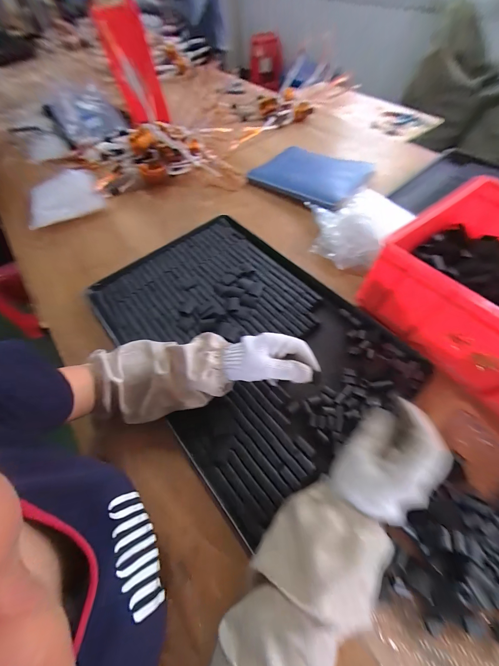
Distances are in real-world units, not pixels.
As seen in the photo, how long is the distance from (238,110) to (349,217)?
32.64 inches

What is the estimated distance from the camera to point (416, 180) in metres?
0.686

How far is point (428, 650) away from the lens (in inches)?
10.40

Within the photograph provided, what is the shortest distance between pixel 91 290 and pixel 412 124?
1.381 m

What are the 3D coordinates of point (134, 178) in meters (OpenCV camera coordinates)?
(-0.367, -0.494, 0.768)

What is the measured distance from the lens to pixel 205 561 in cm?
31.2

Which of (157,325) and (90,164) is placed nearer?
(157,325)

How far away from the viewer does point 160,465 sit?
0.364 metres

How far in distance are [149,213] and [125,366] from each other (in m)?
0.527

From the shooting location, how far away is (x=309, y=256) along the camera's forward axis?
0.574 m

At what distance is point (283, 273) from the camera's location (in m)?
0.529

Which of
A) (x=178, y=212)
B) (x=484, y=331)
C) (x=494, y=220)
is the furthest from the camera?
(x=178, y=212)

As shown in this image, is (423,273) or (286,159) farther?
(286,159)

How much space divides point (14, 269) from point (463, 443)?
1.518 metres

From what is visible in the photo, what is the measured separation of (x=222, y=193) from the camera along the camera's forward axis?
28.72 inches

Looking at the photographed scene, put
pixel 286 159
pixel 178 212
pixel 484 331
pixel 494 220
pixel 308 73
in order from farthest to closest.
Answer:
pixel 308 73 → pixel 286 159 → pixel 178 212 → pixel 494 220 → pixel 484 331

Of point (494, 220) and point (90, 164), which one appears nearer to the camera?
point (494, 220)

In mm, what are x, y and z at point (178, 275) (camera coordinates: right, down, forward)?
(-159, -128, 538)

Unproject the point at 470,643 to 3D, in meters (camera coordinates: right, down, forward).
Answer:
(0.249, 0.350, 0.269)

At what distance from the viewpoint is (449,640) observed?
0.879 feet

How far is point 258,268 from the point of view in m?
0.537

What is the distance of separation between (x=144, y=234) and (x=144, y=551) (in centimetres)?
66.1

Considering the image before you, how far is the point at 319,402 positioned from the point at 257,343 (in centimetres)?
15.4
